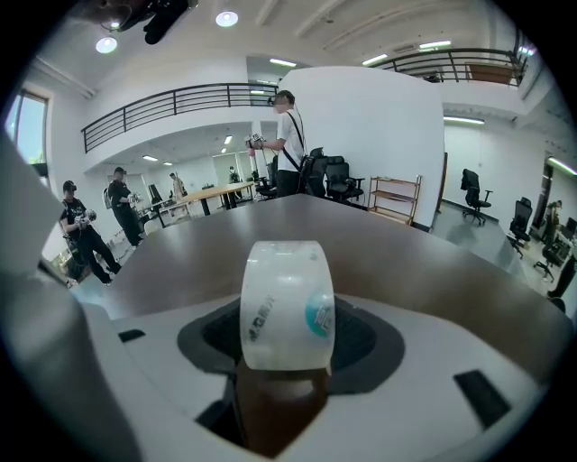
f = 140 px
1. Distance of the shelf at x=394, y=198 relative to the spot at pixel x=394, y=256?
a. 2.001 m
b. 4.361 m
a.
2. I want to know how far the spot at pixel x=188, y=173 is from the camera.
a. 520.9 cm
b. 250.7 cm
a.
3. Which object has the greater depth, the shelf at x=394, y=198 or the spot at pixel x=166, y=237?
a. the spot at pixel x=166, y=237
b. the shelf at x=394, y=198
b.
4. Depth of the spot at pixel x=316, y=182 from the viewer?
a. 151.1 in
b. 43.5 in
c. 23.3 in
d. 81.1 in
d.
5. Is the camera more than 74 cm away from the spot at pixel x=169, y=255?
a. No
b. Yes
a.
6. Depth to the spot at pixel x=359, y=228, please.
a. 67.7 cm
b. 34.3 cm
b.
